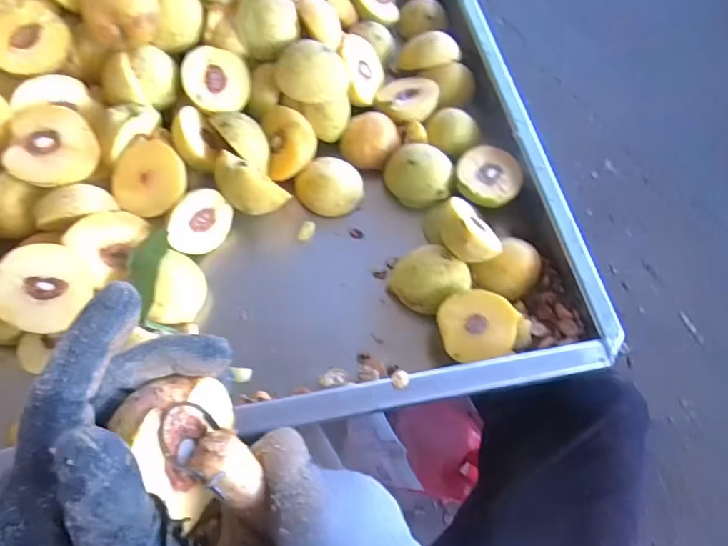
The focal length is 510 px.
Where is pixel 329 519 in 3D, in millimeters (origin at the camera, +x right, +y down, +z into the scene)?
(-14, 101, 211)

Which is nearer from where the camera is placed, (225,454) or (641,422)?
(225,454)

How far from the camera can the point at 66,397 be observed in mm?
183

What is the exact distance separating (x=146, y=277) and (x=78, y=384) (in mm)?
249

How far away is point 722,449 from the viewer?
80.6 centimetres

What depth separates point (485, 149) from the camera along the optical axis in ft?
1.750

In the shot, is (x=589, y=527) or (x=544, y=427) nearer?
(x=589, y=527)

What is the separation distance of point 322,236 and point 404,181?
0.101 m

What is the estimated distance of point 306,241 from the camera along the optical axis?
506mm

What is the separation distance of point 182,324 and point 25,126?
21.5 cm

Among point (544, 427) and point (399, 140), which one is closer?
point (544, 427)

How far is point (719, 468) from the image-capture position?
0.791 meters

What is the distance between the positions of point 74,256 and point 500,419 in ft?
1.301

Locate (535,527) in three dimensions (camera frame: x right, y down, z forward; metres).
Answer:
(0.138, 0.205, 0.415)

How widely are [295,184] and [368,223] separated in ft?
0.275

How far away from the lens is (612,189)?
1031mm

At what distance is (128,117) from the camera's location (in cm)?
45.8

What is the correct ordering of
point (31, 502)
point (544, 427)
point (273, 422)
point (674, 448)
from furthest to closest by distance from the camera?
1. point (674, 448)
2. point (544, 427)
3. point (273, 422)
4. point (31, 502)

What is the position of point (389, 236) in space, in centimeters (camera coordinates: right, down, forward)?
(2.6, -3.6, 51.5)

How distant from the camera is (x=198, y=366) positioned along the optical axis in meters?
0.225

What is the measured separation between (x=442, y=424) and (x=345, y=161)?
367 mm

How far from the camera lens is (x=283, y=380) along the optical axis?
44.0 cm

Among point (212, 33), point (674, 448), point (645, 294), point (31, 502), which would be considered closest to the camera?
point (31, 502)
